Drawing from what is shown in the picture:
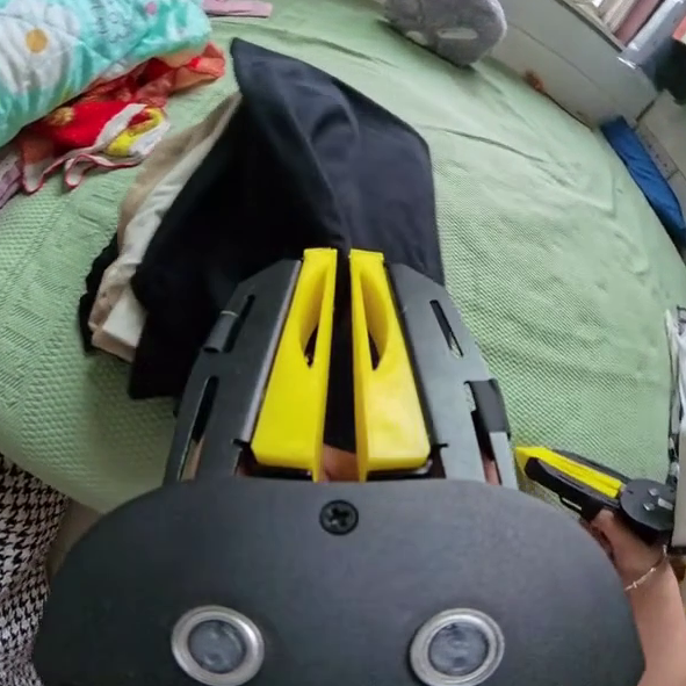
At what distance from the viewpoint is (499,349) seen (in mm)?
404

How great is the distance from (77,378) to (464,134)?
78.4 cm

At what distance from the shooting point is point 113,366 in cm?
26.3

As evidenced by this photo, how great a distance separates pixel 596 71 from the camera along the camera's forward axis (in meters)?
0.930

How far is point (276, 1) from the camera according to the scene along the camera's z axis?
2.057ft

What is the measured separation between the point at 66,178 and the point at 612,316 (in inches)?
35.48

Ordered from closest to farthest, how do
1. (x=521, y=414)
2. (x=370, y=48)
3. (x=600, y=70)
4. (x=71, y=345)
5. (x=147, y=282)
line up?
(x=147, y=282), (x=71, y=345), (x=521, y=414), (x=370, y=48), (x=600, y=70)

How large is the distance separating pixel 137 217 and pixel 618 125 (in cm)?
210.1

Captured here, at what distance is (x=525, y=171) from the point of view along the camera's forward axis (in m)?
0.612

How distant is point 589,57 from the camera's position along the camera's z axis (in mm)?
883

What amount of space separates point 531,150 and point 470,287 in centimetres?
62.6

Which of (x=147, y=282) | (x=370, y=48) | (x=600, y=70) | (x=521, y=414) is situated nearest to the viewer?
(x=147, y=282)

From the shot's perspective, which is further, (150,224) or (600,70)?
(600,70)

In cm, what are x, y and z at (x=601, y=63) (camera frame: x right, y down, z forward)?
(132.5, -128.7, 88.4)

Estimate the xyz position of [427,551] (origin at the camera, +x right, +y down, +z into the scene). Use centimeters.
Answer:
(1.4, 3.8, 5.2)

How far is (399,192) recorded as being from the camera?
328 mm

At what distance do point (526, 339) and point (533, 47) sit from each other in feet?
5.110

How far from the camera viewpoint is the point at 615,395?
0.438 meters

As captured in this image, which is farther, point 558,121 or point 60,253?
point 558,121

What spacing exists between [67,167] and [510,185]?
74.9 cm

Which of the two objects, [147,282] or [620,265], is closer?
[147,282]

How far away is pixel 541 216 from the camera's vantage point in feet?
1.790

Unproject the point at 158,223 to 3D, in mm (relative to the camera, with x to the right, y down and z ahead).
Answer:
(-129, -77, 194)
